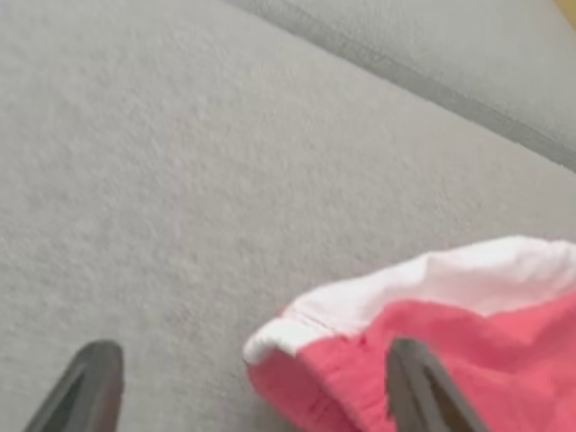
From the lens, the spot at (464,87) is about 641 mm away.
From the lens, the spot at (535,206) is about 390 mm away.
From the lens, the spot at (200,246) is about 224 mm away.
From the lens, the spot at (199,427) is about 177 mm away.
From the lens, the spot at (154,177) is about 237 mm away.
